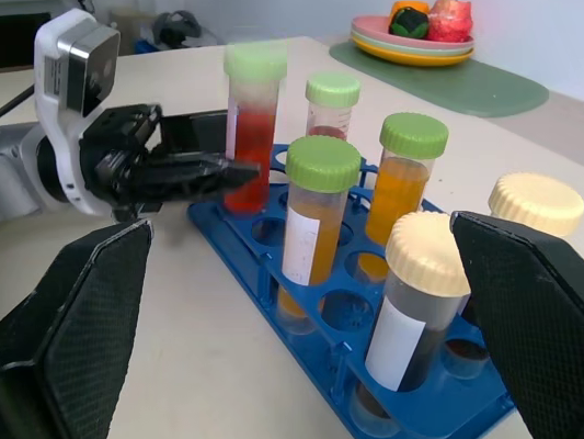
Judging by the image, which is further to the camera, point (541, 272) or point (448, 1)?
point (448, 1)

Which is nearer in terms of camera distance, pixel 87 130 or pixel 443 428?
pixel 443 428

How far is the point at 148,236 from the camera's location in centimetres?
9.4

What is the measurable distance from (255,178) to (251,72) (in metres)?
0.063

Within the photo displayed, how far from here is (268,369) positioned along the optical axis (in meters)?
0.241

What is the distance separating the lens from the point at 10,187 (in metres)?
0.257

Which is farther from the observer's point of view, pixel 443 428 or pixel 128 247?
pixel 443 428

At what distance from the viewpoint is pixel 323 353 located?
0.245 m

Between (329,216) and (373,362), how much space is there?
0.226 ft

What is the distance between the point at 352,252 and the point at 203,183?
9.6 cm

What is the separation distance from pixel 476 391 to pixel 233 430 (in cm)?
11.4

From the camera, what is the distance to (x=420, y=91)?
0.601 m

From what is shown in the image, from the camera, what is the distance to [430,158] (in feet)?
0.760

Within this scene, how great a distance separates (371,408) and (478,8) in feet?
2.319

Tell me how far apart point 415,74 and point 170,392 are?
23.30 inches

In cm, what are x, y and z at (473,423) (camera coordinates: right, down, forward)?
(8.6, 9.6, 21.2)

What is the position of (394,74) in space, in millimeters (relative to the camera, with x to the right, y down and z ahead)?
(156, -221, 656)

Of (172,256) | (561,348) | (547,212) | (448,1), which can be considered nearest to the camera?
(561,348)

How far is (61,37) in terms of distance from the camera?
20.4 cm

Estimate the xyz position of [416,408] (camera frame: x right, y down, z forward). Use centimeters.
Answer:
(5.3, 8.0, 18.8)

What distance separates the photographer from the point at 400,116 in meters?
0.242

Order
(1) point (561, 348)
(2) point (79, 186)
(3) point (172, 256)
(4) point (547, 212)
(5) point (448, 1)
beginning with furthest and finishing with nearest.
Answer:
(5) point (448, 1) → (3) point (172, 256) → (2) point (79, 186) → (4) point (547, 212) → (1) point (561, 348)

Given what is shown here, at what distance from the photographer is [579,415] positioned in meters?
0.066
